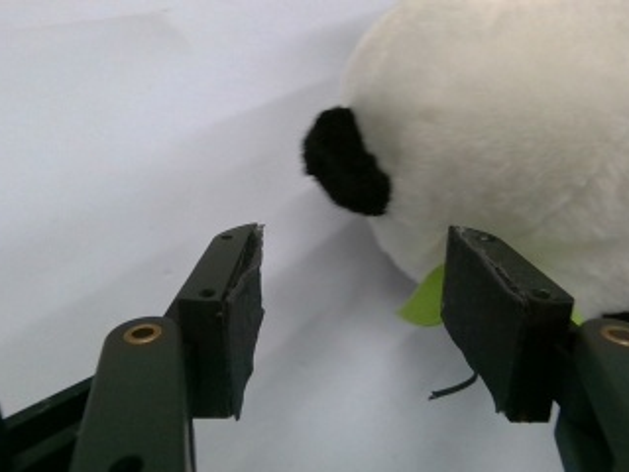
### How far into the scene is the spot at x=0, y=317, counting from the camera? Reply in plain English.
134 millimeters from the camera.

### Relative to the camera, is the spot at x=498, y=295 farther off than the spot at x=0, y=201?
No.

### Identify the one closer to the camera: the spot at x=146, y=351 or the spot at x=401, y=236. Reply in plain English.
The spot at x=146, y=351, I think.

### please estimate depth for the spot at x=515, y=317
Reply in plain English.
Roughly 73 millimeters.

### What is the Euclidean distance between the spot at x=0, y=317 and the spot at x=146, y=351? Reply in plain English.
They're about 101 millimeters apart.

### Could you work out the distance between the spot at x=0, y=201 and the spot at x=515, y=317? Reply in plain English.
Straight line: 174 millimeters.

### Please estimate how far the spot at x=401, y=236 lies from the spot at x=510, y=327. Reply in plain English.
Best guess: 74 millimeters.

